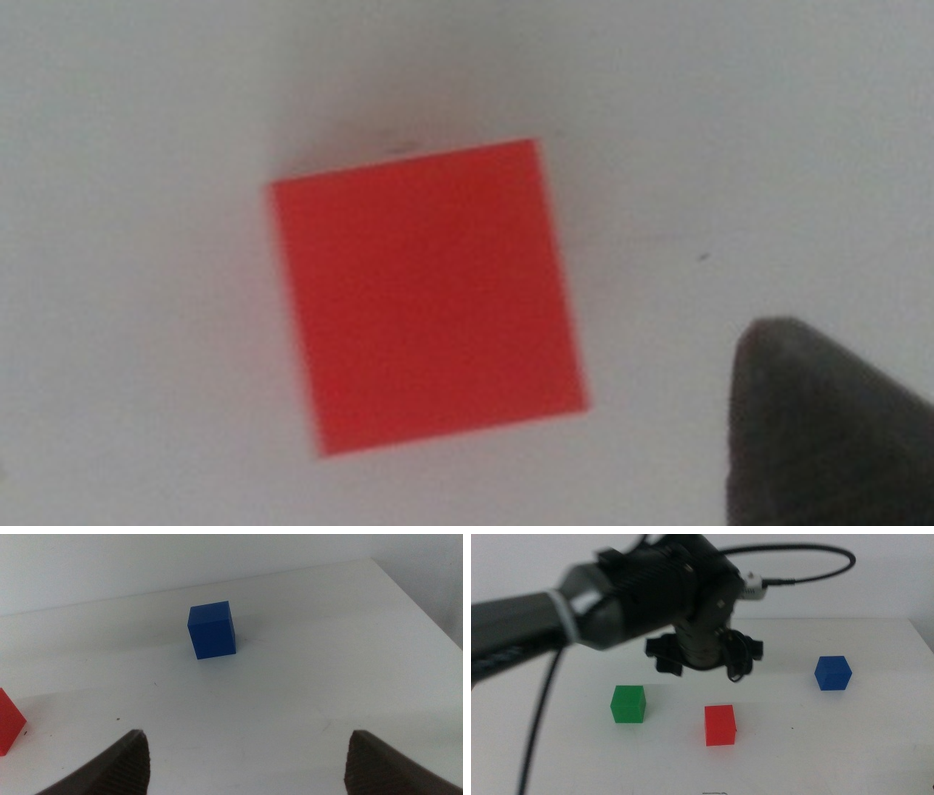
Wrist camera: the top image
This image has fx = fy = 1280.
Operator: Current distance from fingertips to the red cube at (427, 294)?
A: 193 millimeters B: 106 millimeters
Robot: B
